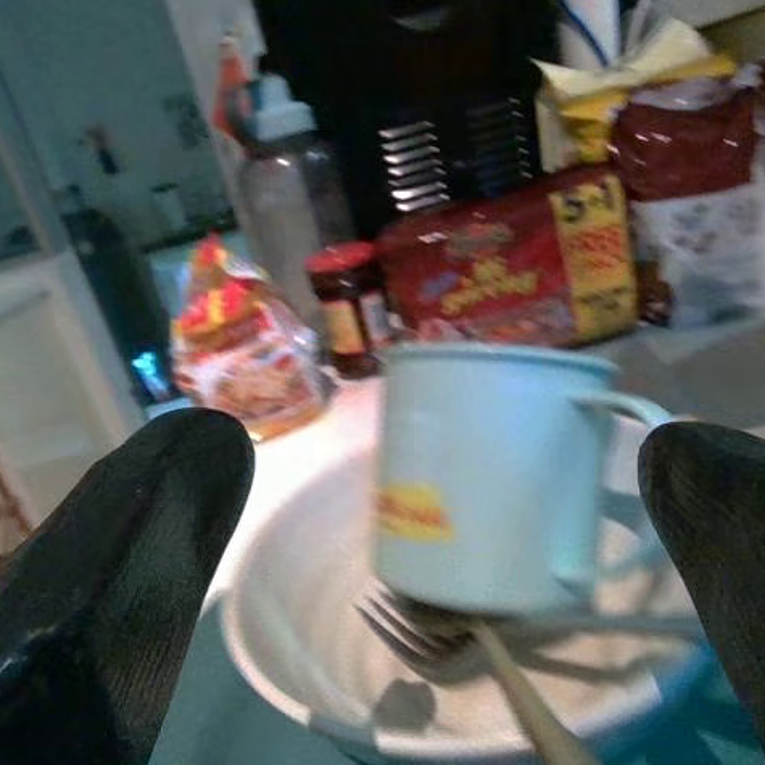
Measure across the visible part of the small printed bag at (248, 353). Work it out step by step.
Actual span: about 12.8 cm
Opposite edges: (184, 305), (323, 410)
Apparent span = sqrt((323 - 184)^2 + (410 - 305)^2) = 174 px
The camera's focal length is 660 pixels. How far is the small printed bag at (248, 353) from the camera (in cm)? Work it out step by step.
Distance from the camera = focal length * actual span / apparent span = 660 * 12.8 / 174 = 48.6 cm
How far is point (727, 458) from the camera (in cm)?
8.1
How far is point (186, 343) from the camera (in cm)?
47.1
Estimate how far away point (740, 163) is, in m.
0.433
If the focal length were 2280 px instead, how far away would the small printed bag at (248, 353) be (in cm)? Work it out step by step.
Distance from the camera = focal length * actual span / apparent span = 2280 * 12.8 / 174 = 167.7 cm
